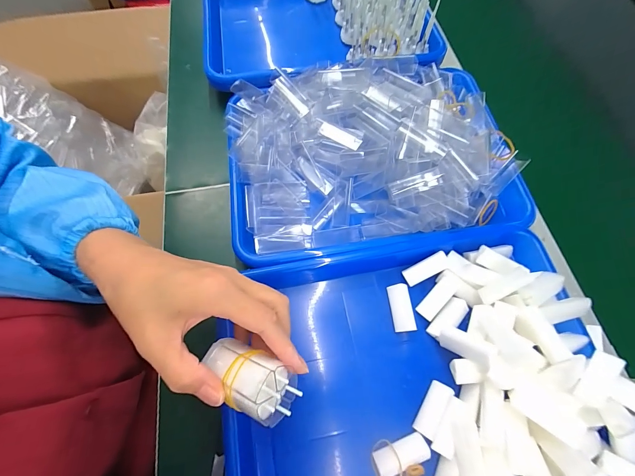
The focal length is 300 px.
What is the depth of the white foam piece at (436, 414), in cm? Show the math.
Edge pixels: (445, 384), (422, 435)
Physical size ≈ 4.9 cm
Size in pixels = √((445 - 422)² + (435 - 384)²) = 56 px
Depth = focal length · physical size / size in pixels = 300 · 4.9 / 56 = 26.2 cm
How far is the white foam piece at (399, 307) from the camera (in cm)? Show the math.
Edge pixels: (396, 284), (406, 332)
Physical size ≈ 4.9 cm
Size in pixels = √((406 - 396)² + (332 - 284)²) = 49 px
Depth = focal length · physical size / size in pixels = 300 · 4.9 / 49 = 30.0 cm
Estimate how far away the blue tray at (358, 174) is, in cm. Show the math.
Edge pixels: (231, 215), (520, 161)
Physical size ≈ 32.8 cm
Size in pixels = √((520 - 231)² + (215 - 161)²) = 294 px
Depth = focal length · physical size / size in pixels = 300 · 32.8 / 294 = 33.5 cm
